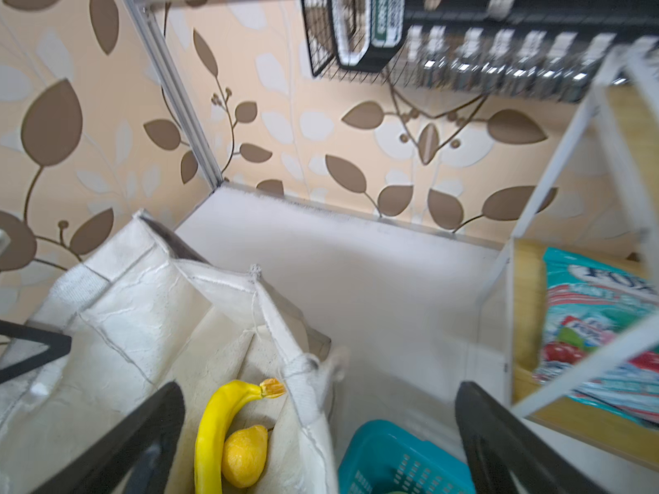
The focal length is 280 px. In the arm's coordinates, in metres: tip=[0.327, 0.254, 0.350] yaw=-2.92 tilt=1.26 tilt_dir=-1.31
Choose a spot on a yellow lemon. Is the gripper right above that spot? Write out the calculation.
Yellow lemon: pixel (246, 443)
Where the gripper would land: (339, 461)
Gap right in the picture: about -0.123 m
Gap up in the picture: about 0.046 m
Picture right, in the arm's axes = (cos(yaw), sin(yaw)) = (cos(-2.92), sin(-2.92)) = (-0.976, -0.220)
Picture up, in the arm's axes = (-sin(yaw), cos(yaw)) = (0.220, -0.976)
Move = gap right * picture right + gap up * picture up = -0.123 * (-0.976, -0.220) + 0.046 * (0.220, -0.976) = (0.130, -0.018) m
New position = tip + move = (0.327, 0.254) + (0.130, -0.018) = (0.457, 0.236) m
Distance to move = sqrt(0.130^2 + (-0.018)^2) = 0.131 m
Lined up (within 0.02 m)? 0.131 >= 0.02, so no
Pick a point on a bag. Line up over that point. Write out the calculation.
Bag: pixel (164, 320)
Where the gripper would land: (339, 461)
Gap right in the picture: about -0.193 m
Gap up in the picture: about 0.132 m
Picture right, in the arm's axes = (cos(yaw), sin(yaw)) = (cos(-2.92), sin(-2.92)) = (-0.976, -0.220)
Picture up, in the arm's axes = (-sin(yaw), cos(yaw)) = (0.220, -0.976)
Move = gap right * picture right + gap up * picture up = -0.193 * (-0.976, -0.220) + 0.132 * (0.220, -0.976) = (0.217, -0.086) m
New position = tip + move = (0.327, 0.254) + (0.217, -0.086) = (0.544, 0.168) m
Distance to move = sqrt(0.217^2 + (-0.086)^2) = 0.233 m
Lined up already (within 0.02 m)? 0.233 >= 0.02, so no
